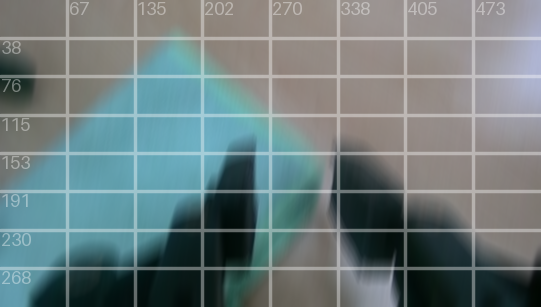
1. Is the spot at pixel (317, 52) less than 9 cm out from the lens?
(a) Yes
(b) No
b
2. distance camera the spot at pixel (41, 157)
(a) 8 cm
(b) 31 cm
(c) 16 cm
c
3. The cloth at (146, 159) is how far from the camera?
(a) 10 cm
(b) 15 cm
b
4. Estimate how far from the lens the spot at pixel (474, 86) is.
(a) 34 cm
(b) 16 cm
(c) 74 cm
b
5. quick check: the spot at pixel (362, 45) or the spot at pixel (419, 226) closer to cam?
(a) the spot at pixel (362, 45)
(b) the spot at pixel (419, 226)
b
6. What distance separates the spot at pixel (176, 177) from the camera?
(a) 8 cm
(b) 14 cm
b
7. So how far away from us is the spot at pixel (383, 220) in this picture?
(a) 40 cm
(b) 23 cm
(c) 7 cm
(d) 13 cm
c
